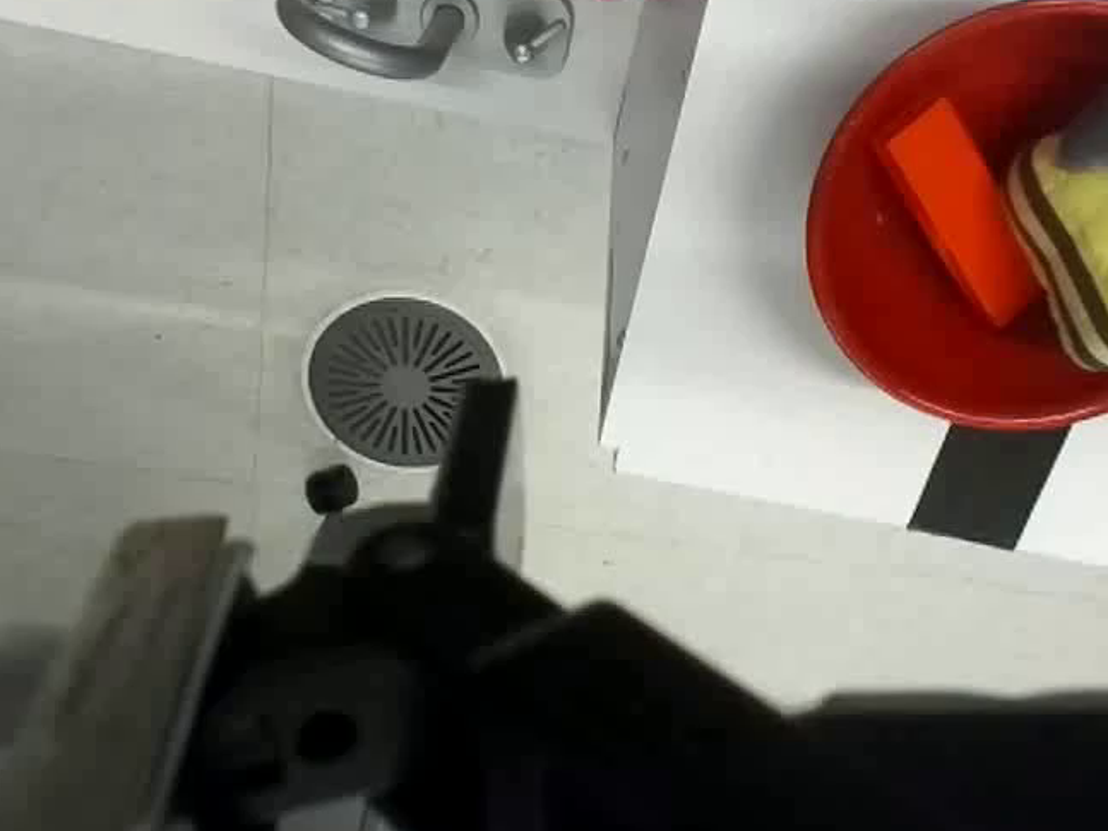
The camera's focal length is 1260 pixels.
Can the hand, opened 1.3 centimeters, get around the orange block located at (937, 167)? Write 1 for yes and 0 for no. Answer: 0
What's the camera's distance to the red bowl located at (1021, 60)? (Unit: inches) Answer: 17.2 inches
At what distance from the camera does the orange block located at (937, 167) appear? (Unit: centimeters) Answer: 45.5 centimeters
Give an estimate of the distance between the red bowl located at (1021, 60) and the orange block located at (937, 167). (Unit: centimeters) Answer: 4.7 centimeters
